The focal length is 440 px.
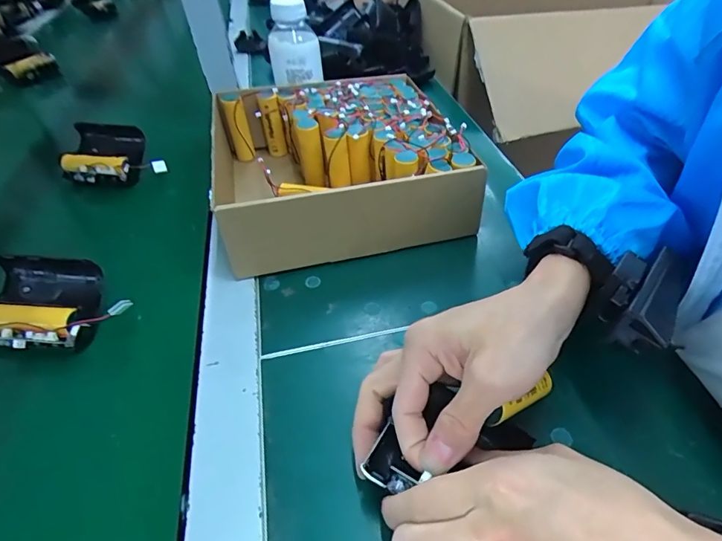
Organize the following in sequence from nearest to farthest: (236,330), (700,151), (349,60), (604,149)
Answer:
(700,151), (604,149), (236,330), (349,60)

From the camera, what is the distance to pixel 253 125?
0.538m

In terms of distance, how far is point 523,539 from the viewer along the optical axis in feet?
0.588

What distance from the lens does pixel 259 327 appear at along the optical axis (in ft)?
1.160

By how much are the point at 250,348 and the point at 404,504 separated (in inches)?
6.66

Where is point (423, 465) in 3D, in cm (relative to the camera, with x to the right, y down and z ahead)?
(3.3, 10.0, 22.5)

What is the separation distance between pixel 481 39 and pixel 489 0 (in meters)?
0.535

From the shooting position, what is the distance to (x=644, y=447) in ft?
0.853

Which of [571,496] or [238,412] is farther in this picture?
[238,412]

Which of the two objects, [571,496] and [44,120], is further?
[44,120]

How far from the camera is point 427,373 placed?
234mm

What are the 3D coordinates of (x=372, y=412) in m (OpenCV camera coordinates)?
(0.008, 0.085, 0.265)

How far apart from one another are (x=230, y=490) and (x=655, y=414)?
26.7 cm

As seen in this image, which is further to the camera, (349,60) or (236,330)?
(349,60)

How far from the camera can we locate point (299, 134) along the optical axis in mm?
458

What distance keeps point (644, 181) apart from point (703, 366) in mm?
128

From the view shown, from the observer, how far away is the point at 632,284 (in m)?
0.234

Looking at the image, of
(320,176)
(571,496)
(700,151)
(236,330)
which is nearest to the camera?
(571,496)

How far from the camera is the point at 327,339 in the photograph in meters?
0.341

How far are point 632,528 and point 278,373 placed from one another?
230 millimetres

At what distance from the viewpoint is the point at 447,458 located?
0.731 ft

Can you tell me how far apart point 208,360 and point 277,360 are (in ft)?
0.161

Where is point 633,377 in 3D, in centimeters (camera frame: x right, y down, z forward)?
(18.4, 7.2, 28.1)
